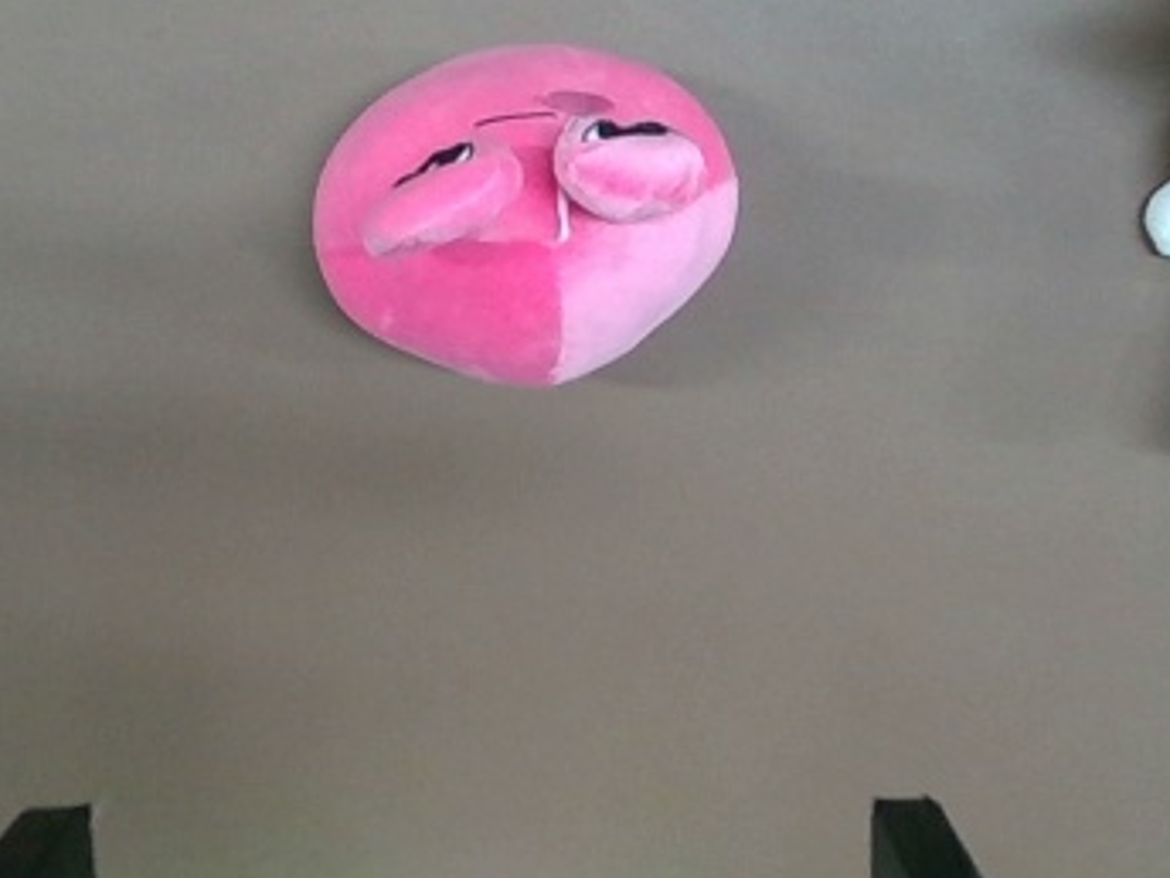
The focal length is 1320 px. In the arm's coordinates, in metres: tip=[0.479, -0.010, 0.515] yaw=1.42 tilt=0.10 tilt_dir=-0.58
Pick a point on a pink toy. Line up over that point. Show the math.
Pink toy: pixel (535, 216)
Where the gripper would land: (577, 291)
Error right in the picture ≈ -0.016 m
Error up in the picture ≈ 0.033 m
Picture right, in the arm's axes = (cos(yaw), sin(yaw)) = (cos(1.42), sin(1.42)) = (0.150, 0.989)
Picture up, in the arm's axes = (-sin(yaw), cos(yaw)) = (-0.989, 0.150)
Move = error right × picture right + error up × picture up = -0.016 × (0.150, 0.989) + 0.033 × (-0.989, 0.150) = (-0.035, -0.011) m
New position = tip + move = (0.479, -0.010) + (-0.035, -0.011) = (0.444, -0.021) m
Distance to move = √((-0.035)² + (-0.011)²) = 0.037 m
Lined up already (within 0.02 m)? 0.037 ≥ 0.02, so no
